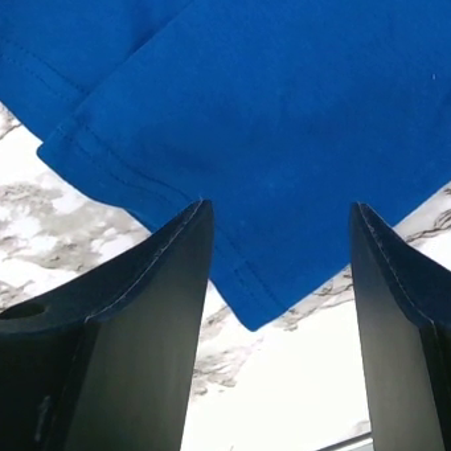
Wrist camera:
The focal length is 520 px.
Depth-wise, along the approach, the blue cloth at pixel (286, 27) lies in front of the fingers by 8 centimeters.
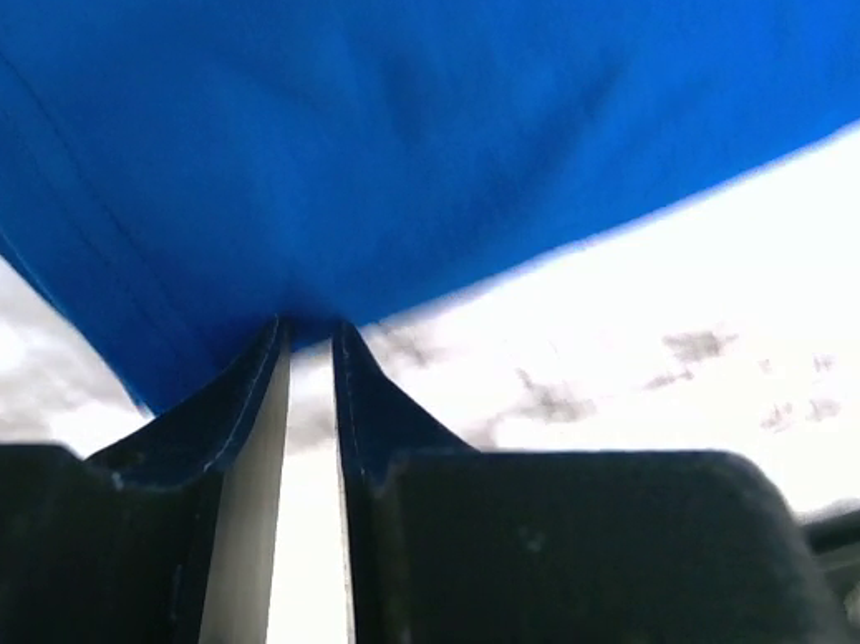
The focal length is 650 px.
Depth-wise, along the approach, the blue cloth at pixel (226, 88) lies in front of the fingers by 2 centimeters.
